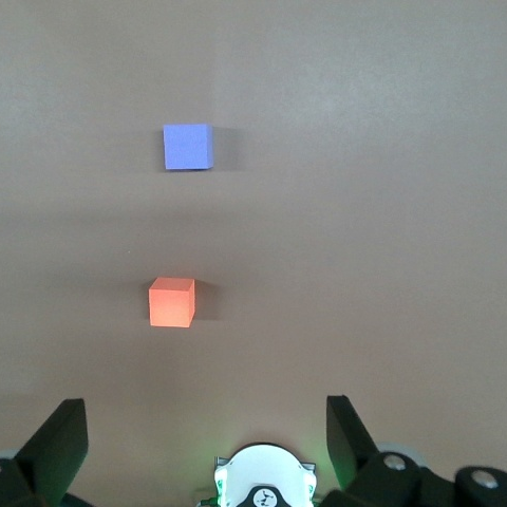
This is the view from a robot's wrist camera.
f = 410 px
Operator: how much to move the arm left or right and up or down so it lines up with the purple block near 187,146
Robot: The end effector points straight at the purple block near 187,146 after shifting 4.9 cm to the left and 16.2 cm up.
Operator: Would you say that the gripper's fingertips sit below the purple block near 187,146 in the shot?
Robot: Yes.
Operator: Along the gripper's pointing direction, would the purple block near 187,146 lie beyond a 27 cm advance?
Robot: Yes
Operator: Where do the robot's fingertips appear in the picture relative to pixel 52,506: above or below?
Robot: In the picture, the robot's fingertips are above pixel 52,506.
